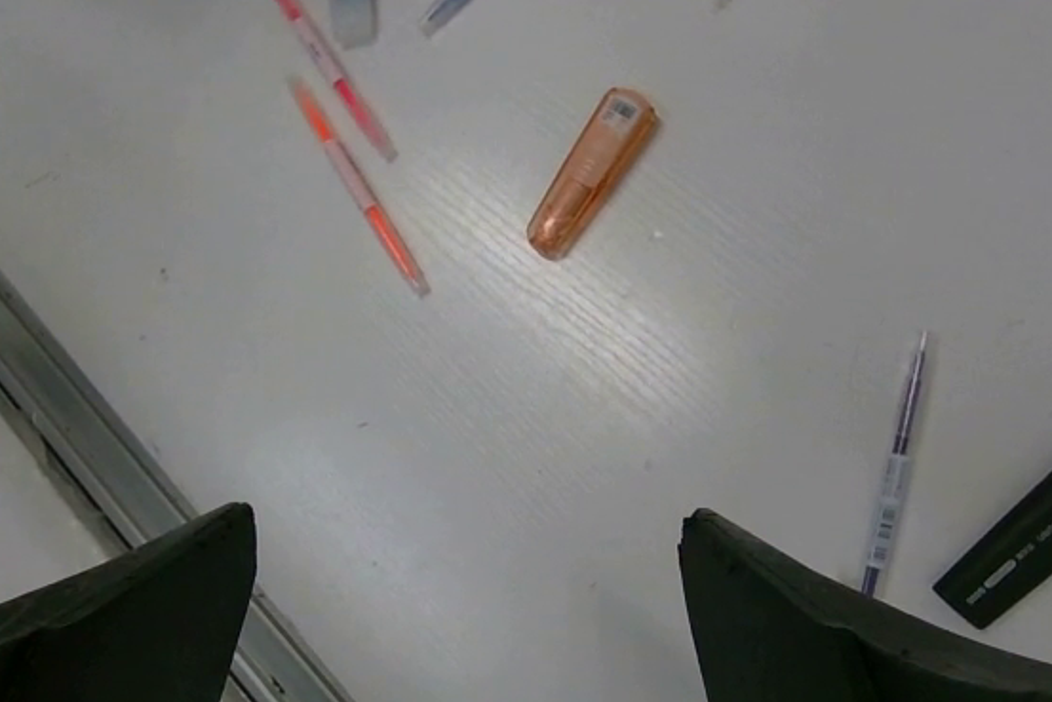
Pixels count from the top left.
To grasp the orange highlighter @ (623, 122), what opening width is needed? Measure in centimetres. 2.7 cm
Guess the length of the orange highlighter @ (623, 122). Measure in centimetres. 8.6 cm
